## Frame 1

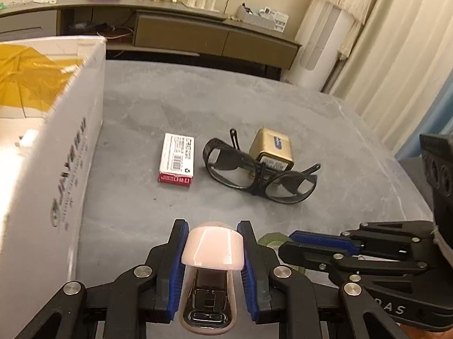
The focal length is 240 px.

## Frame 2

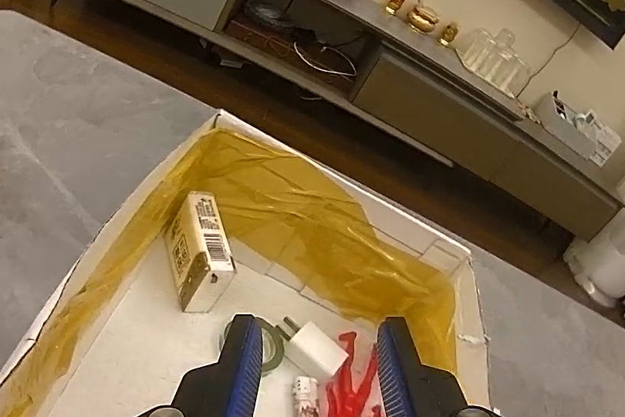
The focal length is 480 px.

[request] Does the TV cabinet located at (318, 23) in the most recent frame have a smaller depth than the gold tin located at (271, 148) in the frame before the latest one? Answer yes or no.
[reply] no
